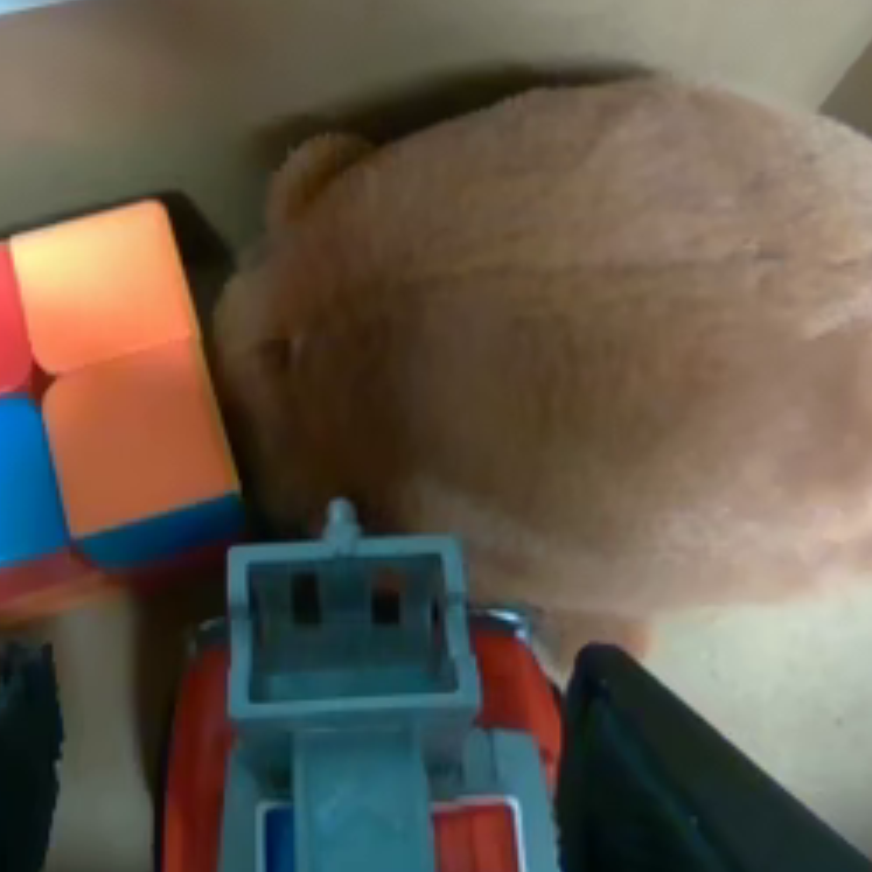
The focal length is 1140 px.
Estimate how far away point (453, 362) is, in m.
0.14
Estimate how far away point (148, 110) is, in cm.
17.4
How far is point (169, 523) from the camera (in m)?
0.16
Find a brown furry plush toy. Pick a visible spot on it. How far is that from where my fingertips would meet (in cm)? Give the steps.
Where the fingertips would meet: at (276, 706), depth ≈ 9.5 cm
Brown furry plush toy: at (611, 330), depth ≈ 13.1 cm
Ahead = object depth - fingertip depth = 13.1 - 9.5 = 3.6 cm
Right of the fingertips ≈ 3.8 cm
Down from the fingertips ≈ -3.1 cm
Straight-line distance = sqrt(ahead^2 + right^2 + down^2) = sqrt(3.6^2 + 3.8^2 + (-3.1)^2) = 6.1 cm
